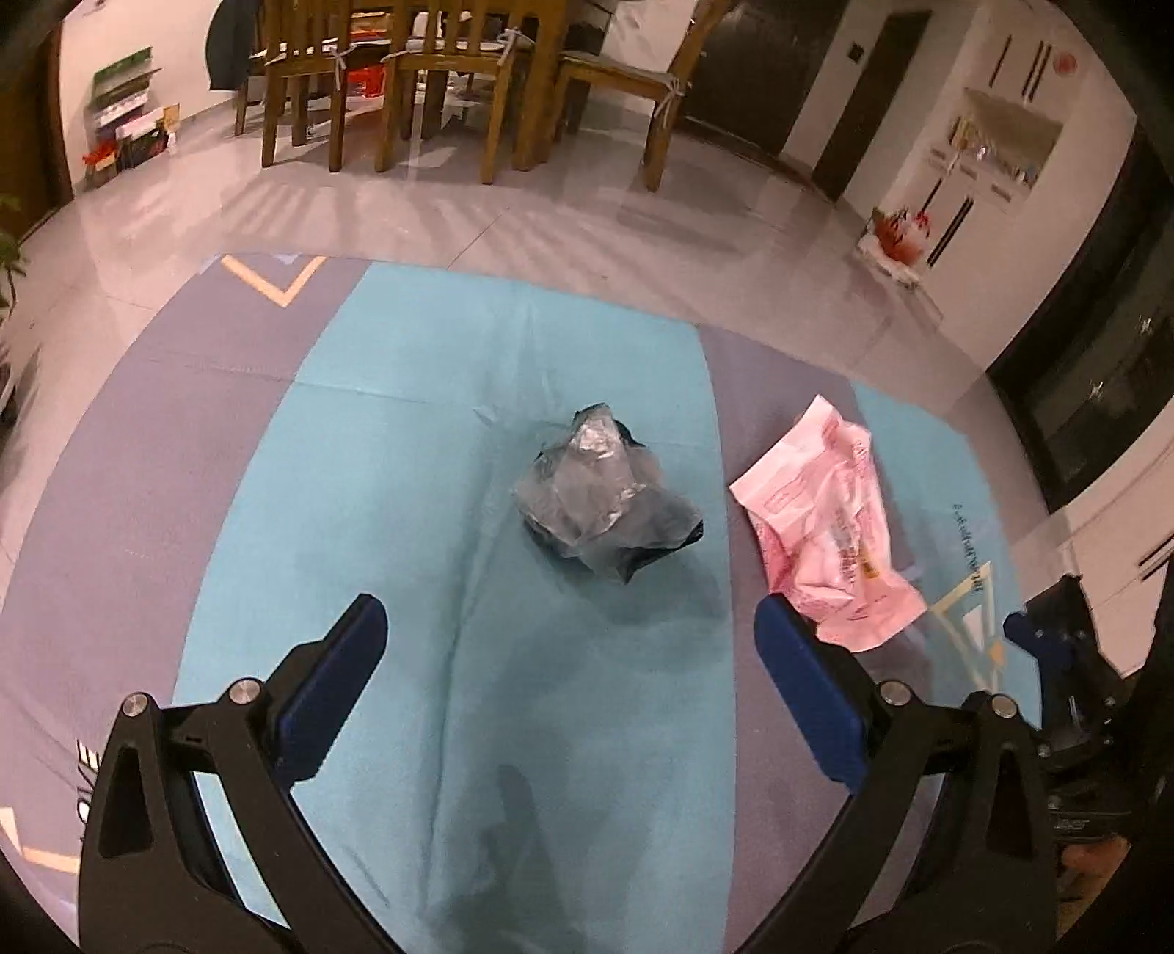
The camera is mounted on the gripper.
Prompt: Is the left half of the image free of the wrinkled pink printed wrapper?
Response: yes

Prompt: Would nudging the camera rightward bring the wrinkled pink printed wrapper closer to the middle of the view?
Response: yes

